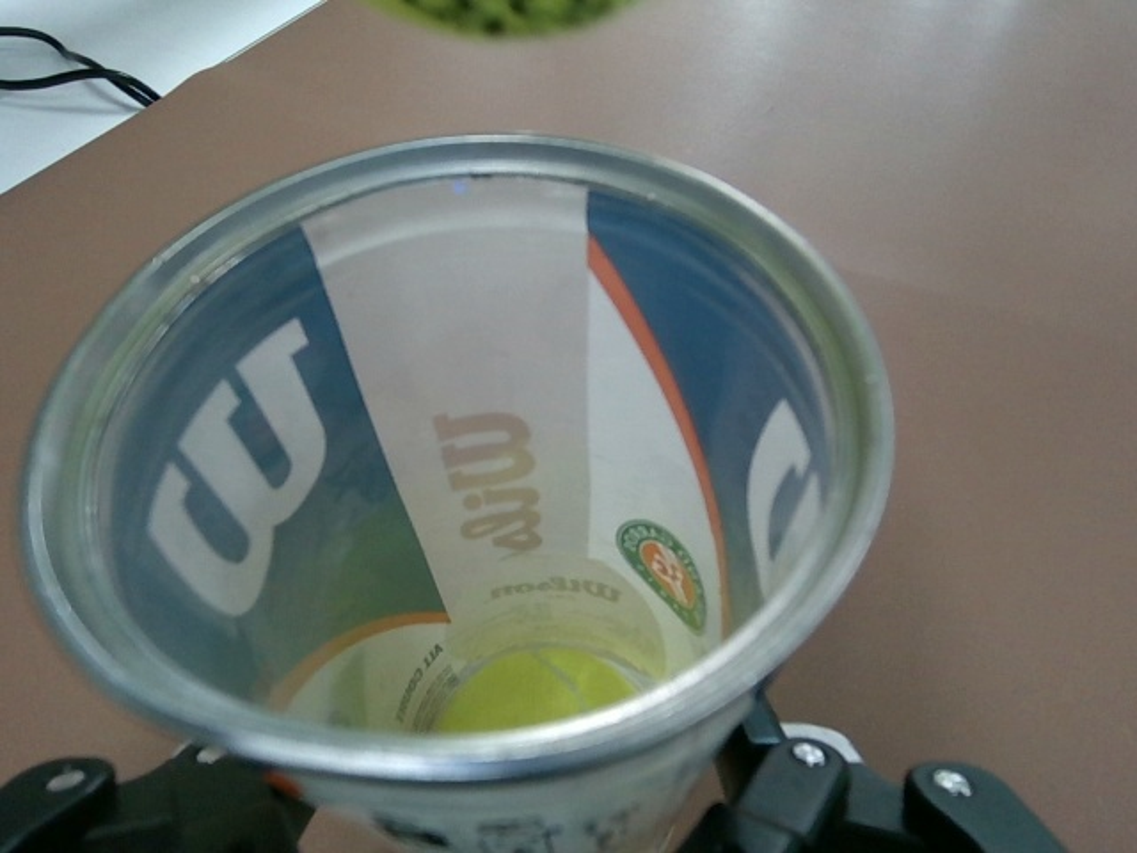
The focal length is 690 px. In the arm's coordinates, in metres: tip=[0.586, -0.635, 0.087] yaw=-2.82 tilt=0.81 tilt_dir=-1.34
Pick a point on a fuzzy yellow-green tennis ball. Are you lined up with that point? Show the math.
Fuzzy yellow-green tennis ball: at (526, 688)
Where the gripper would land, going straight down: (529, 715)
Gap right in the image ≈ 0.000 m
Gap up in the image ≈ 0.023 m
Image right, in the arm's axes = (cos(yaw), sin(yaw)) = (cos(-2.82), sin(-2.82)) = (-0.949, -0.316)
Image up, in the arm's axes = (-sin(yaw), cos(yaw)) = (0.316, -0.949)
Move = gap right × image right + gap up × image up = 0.000 × (-0.949, -0.316) + 0.023 × (0.316, -0.949) = (0.007, -0.022) m
Goal = tip + move = (0.586, -0.635) + (0.007, -0.022) = (0.593, -0.657) m
Length of the move = √(0.007² + (-0.022)²) = 0.023 m
Lined up (within 0.02 m)? 0.023 ≥ 0.02, so no
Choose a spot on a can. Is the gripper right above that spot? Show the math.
Can: at (448, 484)
Where the gripper would land, going straight down: (529, 715)
Gap right in the image ≈ -0.024 m
Gap up in the image ≈ 0.052 m
Image right, in the arm's axes = (cos(yaw), sin(yaw)) = (cos(-2.82), sin(-2.82)) = (-0.949, -0.316)
Image up, in the arm's axes = (-sin(yaw), cos(yaw)) = (0.316, -0.949)
Move = gap right × image right + gap up × image up = -0.024 × (-0.949, -0.316) + 0.052 × (0.316, -0.949) = (0.039, -0.042) m
Goal = tip + move = (0.586, -0.635) + (0.039, -0.042) = (0.625, -0.677) m
Length of the move = √(0.039² + (-0.042)²) = 0.057 m
Lined up (within 0.02 m)? 0.057 ≥ 0.02, so no
